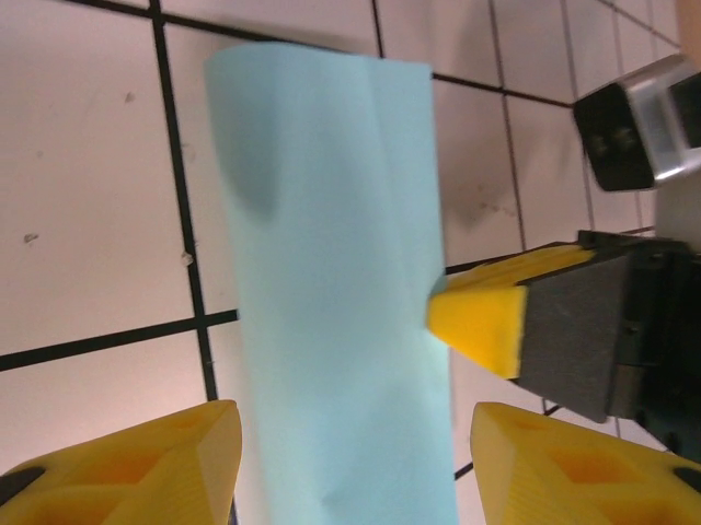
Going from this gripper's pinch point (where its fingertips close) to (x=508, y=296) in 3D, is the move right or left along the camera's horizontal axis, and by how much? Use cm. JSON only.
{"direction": "right", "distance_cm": 5.2}

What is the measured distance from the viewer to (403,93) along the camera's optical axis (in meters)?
0.166

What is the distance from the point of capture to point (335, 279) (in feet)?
0.503

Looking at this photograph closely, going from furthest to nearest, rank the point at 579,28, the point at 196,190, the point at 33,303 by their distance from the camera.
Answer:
the point at 579,28
the point at 196,190
the point at 33,303

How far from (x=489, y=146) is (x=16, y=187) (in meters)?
0.220

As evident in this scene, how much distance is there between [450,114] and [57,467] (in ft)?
0.721

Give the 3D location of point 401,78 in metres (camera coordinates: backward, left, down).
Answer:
(-0.165, -0.020, -0.071)

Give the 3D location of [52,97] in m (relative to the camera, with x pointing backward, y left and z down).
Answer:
(-0.119, 0.083, -0.047)

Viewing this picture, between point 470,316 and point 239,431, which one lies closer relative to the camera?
point 239,431

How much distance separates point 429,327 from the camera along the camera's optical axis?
0.564 ft

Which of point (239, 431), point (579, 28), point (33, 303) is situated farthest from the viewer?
point (579, 28)

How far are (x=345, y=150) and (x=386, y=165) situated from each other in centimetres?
1.8

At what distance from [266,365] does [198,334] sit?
0.025 m

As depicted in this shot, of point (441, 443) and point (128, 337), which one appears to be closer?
point (128, 337)

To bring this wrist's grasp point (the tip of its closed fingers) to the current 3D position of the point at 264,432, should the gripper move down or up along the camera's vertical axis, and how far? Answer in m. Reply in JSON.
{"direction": "down", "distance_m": 0.024}

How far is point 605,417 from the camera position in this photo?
14.8 centimetres

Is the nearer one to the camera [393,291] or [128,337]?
[128,337]

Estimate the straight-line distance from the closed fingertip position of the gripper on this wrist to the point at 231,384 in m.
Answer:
0.066

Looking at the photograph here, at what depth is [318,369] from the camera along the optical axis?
0.503 ft

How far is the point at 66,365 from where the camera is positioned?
0.117 meters

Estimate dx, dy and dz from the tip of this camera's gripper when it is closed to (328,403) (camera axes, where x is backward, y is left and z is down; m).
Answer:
(-0.062, 0.009, 0.016)

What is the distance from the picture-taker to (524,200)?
267 mm

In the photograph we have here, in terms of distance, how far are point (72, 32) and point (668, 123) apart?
0.190 m

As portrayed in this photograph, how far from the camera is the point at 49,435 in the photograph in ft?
0.374

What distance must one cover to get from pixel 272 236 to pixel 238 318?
3.1 centimetres

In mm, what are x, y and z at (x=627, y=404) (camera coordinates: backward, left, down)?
(-151, -98, 49)

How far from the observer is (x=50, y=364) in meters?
0.115
